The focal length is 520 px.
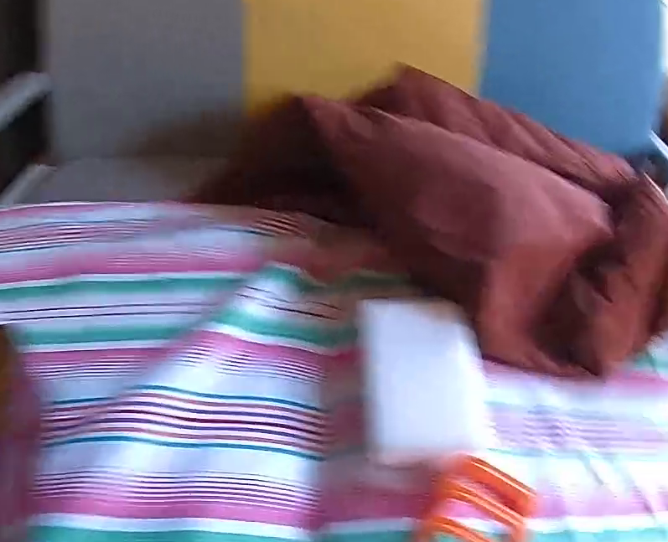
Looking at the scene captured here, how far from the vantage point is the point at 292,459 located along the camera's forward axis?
0.767 feet

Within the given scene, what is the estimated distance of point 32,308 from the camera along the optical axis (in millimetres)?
301

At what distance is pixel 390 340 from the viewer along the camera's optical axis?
283 mm

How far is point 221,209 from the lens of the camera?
0.407m

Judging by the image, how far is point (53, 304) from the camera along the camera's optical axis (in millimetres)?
306

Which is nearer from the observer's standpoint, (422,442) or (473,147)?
(422,442)

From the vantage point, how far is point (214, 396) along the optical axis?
0.826 feet

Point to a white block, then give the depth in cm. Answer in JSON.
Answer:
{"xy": [421, 382], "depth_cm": 26.0}

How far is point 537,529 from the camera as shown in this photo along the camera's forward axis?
0.214m

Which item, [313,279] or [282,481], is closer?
[282,481]

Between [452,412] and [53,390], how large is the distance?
211mm

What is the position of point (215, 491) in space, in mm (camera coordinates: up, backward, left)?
(-98, -212, 52)

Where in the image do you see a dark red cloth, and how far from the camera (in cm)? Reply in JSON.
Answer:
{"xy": [521, 223], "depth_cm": 31.9}

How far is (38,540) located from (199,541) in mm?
74

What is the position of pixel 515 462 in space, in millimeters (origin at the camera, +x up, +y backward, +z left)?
(-92, -245, -98)

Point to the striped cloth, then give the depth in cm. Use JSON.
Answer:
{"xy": [194, 499], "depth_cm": 20.7}

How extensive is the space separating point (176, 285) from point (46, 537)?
7.21 inches

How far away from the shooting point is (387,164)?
353 millimetres

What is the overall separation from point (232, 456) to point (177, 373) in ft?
0.189

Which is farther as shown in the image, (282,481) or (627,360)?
(627,360)
